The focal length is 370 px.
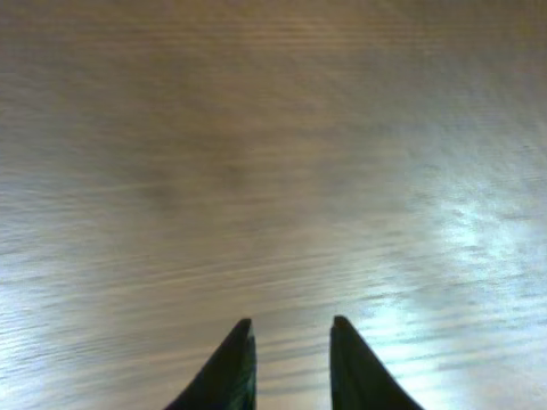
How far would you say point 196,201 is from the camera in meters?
0.12

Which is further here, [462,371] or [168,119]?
[462,371]

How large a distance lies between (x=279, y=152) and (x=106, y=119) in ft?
0.16

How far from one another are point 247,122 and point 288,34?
0.086 feet

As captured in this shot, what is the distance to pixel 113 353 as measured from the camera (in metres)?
0.14

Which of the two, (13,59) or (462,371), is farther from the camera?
(462,371)

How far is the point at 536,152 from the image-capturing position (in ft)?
0.41

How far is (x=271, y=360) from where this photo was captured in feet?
0.48

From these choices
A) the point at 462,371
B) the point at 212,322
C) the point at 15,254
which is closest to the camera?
the point at 15,254

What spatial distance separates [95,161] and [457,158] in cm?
11.3

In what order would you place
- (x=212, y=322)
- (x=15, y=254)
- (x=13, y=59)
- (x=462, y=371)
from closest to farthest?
(x=13, y=59)
(x=15, y=254)
(x=212, y=322)
(x=462, y=371)

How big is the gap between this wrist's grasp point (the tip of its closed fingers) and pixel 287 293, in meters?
0.04

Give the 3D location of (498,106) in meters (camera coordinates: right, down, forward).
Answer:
(0.074, -0.032, 0.116)

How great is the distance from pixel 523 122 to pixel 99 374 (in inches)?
6.85

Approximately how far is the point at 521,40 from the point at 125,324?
15.8 centimetres

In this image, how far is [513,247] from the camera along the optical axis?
0.14 m

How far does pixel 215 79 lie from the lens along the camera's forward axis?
0.10 m

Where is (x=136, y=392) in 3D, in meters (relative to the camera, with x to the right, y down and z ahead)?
(-0.052, 0.072, 0.144)

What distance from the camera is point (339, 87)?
107mm

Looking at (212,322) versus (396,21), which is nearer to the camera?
(396,21)

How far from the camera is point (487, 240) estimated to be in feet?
0.45

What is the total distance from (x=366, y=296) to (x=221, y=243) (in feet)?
0.20

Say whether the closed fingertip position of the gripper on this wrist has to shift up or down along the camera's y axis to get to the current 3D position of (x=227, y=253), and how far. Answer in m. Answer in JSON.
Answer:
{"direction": "up", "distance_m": 0.018}

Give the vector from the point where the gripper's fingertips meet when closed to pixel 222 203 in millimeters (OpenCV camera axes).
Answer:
(-21, -34, 22)

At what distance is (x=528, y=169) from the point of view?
0.13m

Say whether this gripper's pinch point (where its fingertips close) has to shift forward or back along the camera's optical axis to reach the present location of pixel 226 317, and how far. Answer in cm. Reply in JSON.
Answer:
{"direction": "forward", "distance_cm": 4.0}

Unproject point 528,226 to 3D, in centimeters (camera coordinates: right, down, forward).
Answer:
(9.9, 0.8, 13.7)
